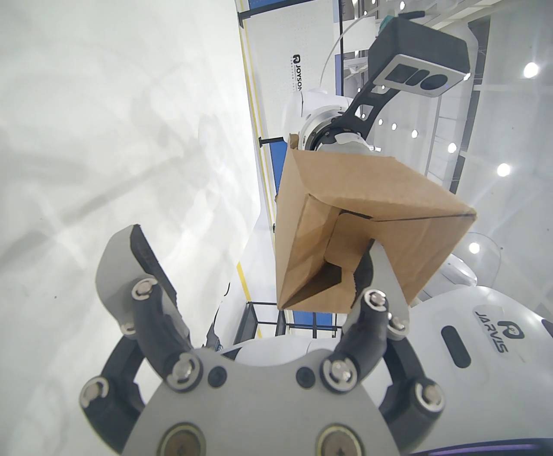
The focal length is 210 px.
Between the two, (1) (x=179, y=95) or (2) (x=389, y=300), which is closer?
(2) (x=389, y=300)

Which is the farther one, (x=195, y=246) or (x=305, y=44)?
(x=305, y=44)

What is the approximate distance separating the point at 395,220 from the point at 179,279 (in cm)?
27.2

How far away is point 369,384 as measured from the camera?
0.341m

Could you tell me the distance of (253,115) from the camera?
275.7 cm

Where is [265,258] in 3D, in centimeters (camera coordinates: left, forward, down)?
(-2.5, 310.7, 39.4)

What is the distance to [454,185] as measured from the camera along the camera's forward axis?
13.369 feet

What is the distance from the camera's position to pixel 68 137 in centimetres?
14.7

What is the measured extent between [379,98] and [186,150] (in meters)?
0.251

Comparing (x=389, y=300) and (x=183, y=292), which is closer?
(x=389, y=300)

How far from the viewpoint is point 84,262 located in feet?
0.524

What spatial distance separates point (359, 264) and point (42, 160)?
213mm

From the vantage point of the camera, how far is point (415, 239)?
0.104 metres

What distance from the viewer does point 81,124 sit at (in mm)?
156

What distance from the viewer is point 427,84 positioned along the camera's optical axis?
0.486ft

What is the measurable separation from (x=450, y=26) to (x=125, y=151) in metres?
6.112

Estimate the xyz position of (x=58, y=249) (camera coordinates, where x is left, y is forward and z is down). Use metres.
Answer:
(0.148, 0.140, 0.013)

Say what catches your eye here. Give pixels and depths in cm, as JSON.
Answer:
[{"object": "carton", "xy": [367, 216], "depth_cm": 10.5}]
